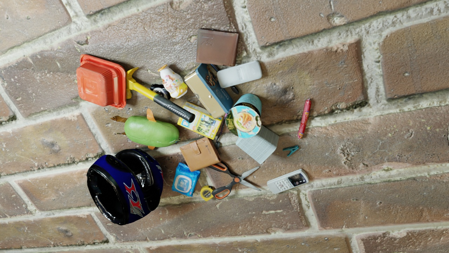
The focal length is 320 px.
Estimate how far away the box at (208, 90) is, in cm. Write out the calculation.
Endpoints: (193, 68), (227, 112)
Actual size ≈ 17.5 cm
Apparent size = √((227 - 193)² + (112 - 68)²) = 56 px
Distance = focal length · actual size / apparent size = 320 · 17.5 / 56 = 100.0 cm
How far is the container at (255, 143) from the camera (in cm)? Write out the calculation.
Endpoints: (238, 137), (265, 159)
Actual size ≈ 11.7 cm
Apparent size = √((265 - 238)² + (159 - 137)²) = 35 px
Distance = focal length · actual size / apparent size = 320 · 11.7 / 35 = 107.0 cm
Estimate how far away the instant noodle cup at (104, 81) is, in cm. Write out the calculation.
Endpoints: (100, 58), (100, 106)
Actual size ≈ 16.0 cm
Apparent size = 106 - 58 = 48 px
Distance = focal length · actual size / apparent size = 320 · 16.0 / 48 = 106.7 cm
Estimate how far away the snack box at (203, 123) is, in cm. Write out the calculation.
Endpoints: (182, 107), (221, 124)
Actual size ≈ 14.6 cm
Apparent size = √((221 - 182)² + (124 - 107)²) = 43 px
Distance = focal length · actual size / apparent size = 320 · 14.6 / 43 = 108.7 cm
